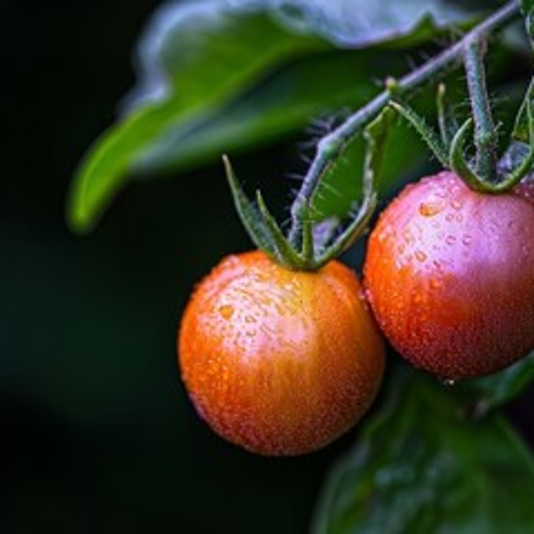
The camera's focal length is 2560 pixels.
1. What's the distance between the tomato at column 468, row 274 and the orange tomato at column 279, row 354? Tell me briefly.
Roughly 32 mm.
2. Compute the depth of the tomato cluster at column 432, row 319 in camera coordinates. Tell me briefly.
371 mm from the camera.
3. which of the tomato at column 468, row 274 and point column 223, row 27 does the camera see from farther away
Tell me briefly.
Point column 223, row 27, it's more distant.
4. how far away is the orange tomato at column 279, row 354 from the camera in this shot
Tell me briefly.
Estimated at 379 mm.
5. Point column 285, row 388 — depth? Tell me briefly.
Roughly 380 mm.
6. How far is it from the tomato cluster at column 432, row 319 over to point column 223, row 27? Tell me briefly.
188 mm
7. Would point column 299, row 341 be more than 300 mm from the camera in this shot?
Yep
